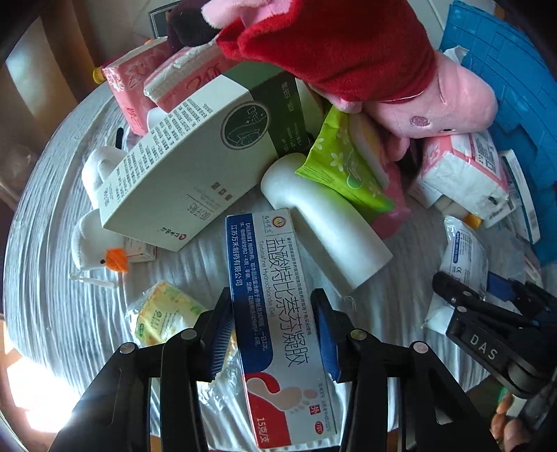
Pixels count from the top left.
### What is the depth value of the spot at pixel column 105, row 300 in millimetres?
180 mm

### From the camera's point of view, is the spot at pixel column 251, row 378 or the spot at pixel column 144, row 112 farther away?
The spot at pixel column 144, row 112

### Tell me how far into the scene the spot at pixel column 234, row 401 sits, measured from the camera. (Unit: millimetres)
147 mm

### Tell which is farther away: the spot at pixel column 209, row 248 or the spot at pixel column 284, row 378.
The spot at pixel column 209, row 248

